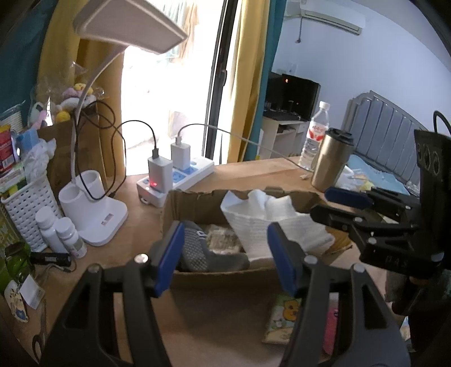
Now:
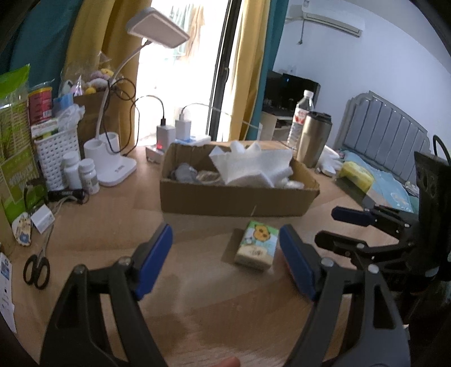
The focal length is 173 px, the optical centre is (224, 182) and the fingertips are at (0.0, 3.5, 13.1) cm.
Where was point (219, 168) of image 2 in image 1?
[238, 233]
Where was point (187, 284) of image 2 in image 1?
out of view
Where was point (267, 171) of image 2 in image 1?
[302, 241]
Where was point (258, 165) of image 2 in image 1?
[291, 236]
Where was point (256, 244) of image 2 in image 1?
[287, 326]
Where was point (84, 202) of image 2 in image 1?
[72, 270]
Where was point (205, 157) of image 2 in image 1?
[215, 208]
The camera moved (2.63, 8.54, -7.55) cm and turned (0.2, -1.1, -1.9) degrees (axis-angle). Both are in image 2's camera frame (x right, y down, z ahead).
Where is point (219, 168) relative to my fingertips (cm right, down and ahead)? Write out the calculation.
Match in image 1: (238, 233)
Lens distortion: small
Corrected for the turn = (238, 233) rotated by (-0.2, 1.1, 1.9) degrees = (240, 234)
Disparity in y = 234 - 168 = 66 px
Pixels from centre = 234 - 182 = 52 px
Depth = (focal length * move down - pixels from centre * move ahead) / disparity = (173 * 8.54 - 52 * (-7.55)) / 66 = (1477.42 - (-392.6)) / 66 = 1870.02 / 66 = 28.3 cm
Right of the camera ~ -0.7 cm
Down from the camera ~ -2.4 cm
From the fingertips = (right, down, depth) - fingertips = (-0.7, -2.4, 28.3) - (0.0, 3.5, 13.1) = (-0.7, -5.9, 15.2) cm
Between the fingers? no
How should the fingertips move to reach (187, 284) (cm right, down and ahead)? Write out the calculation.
Match in image 1: out of view, so can't triangulate
Depth by eye ~ 17.2 cm
Right of the camera ~ -4.3 cm
Down from the camera ~ 11.8 cm
From the fingertips = (right, down, depth) - fingertips = (-4.3, 11.8, 17.2) - (0.0, 3.5, 13.1) = (-4.3, 8.3, 4.1) cm
Between the fingers? no
